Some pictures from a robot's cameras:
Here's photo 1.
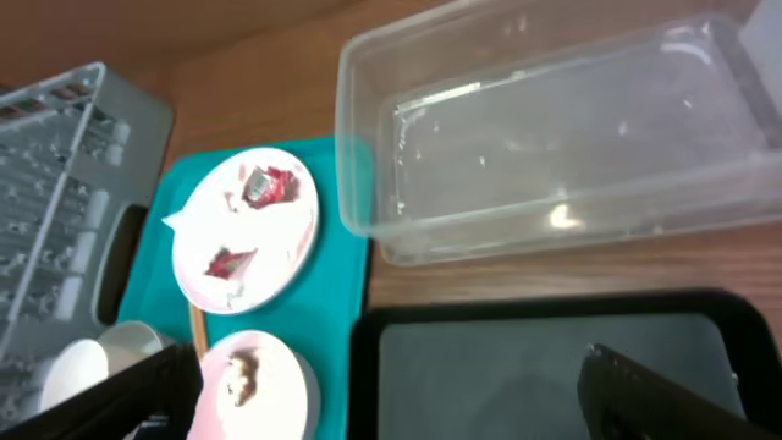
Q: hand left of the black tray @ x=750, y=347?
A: Yes.
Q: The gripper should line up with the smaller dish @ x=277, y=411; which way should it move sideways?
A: left
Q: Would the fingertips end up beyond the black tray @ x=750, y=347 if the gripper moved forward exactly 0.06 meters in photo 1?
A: No.
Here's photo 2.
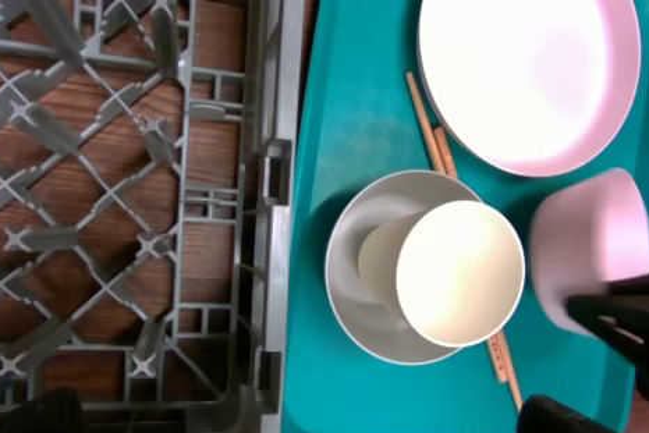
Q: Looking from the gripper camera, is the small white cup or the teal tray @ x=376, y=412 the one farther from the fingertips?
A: teal tray
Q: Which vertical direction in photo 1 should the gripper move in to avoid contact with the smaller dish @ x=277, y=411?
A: up
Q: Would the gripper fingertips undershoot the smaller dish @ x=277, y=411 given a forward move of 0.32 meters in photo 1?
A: No.
